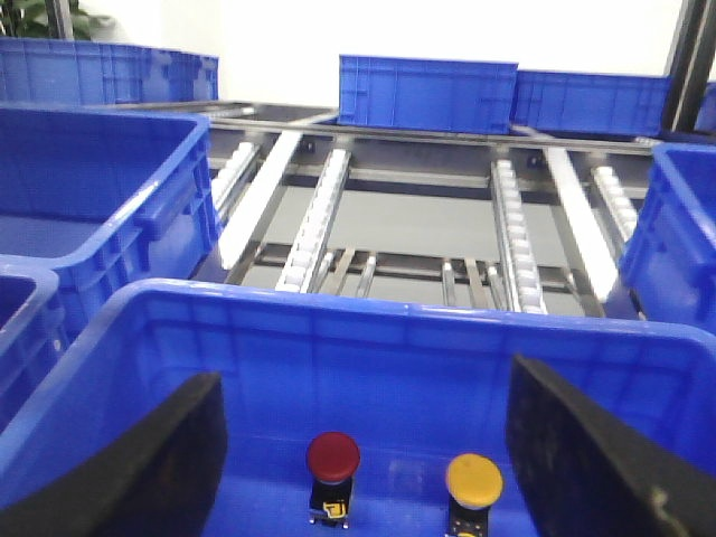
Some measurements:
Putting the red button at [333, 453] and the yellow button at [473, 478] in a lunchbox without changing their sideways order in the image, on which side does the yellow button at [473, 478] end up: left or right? right
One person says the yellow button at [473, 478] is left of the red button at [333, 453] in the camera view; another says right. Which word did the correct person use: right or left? right
